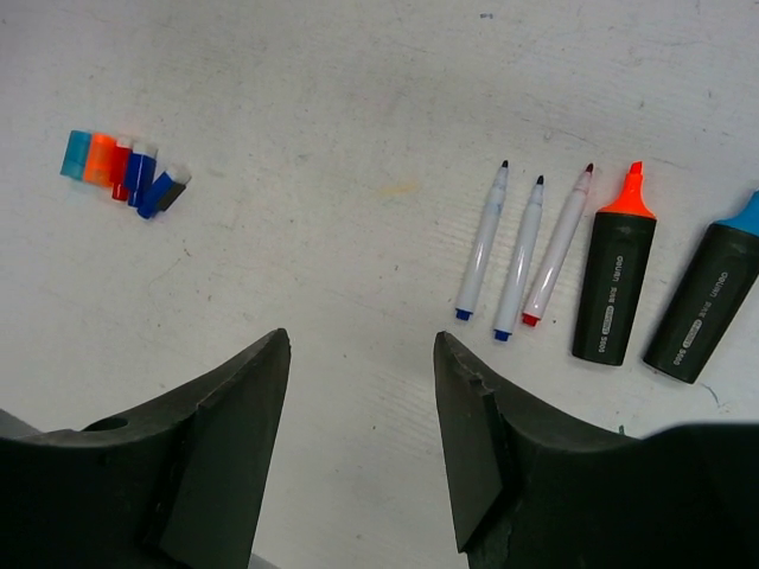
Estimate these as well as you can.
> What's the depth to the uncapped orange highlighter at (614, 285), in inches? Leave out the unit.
8.7
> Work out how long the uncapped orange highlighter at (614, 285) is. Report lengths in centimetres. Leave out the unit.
10.0
